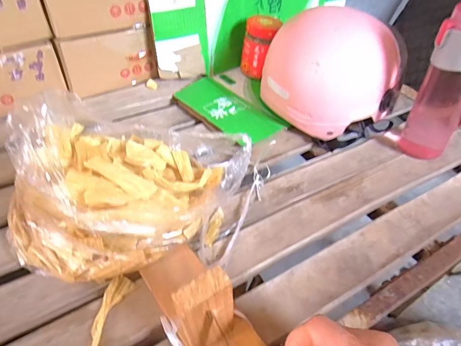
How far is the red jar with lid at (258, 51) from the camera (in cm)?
66.0
